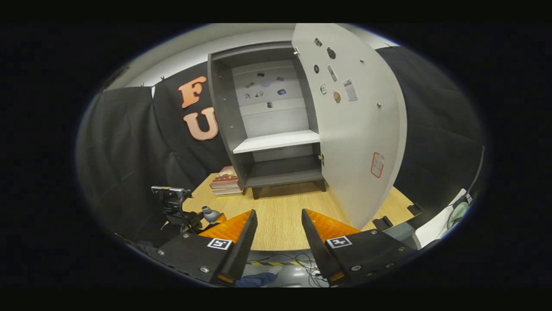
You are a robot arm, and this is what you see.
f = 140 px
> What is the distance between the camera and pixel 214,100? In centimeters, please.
approx. 45.5cm
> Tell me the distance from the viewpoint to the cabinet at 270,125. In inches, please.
approx. 34.2in
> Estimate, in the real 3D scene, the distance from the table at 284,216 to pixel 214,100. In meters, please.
approx. 0.626m
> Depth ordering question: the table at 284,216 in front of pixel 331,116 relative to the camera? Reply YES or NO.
NO
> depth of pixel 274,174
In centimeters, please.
approx. 77.7cm
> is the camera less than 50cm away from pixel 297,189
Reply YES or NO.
NO
